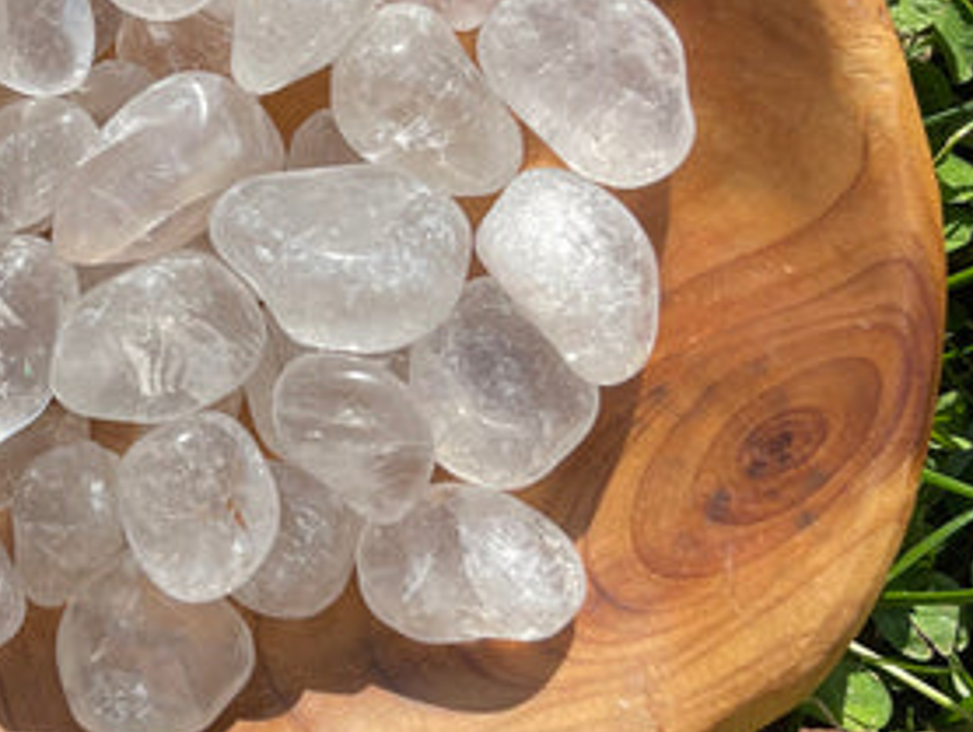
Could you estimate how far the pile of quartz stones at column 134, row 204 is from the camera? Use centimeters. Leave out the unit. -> 34.5
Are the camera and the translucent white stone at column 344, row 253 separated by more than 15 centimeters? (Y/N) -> Y
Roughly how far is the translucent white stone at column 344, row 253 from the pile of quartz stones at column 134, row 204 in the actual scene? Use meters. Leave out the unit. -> 0.025
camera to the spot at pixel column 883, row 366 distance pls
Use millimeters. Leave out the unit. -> 341
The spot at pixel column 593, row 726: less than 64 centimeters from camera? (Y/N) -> Y
